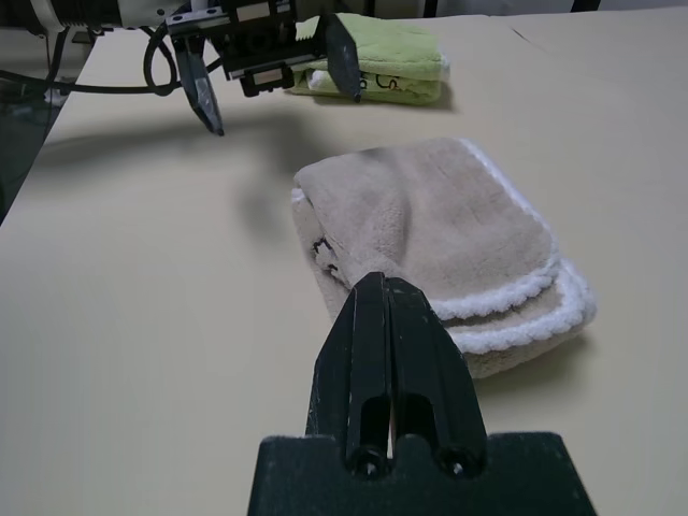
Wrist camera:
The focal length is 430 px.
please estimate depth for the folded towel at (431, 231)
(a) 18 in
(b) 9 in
b
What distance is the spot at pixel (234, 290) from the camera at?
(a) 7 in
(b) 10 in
b
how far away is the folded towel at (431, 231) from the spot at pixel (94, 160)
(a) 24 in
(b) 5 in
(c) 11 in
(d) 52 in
c
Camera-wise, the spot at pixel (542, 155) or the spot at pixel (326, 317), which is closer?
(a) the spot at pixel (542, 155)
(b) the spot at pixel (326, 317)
b
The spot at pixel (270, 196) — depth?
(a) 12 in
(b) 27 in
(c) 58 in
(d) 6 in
a
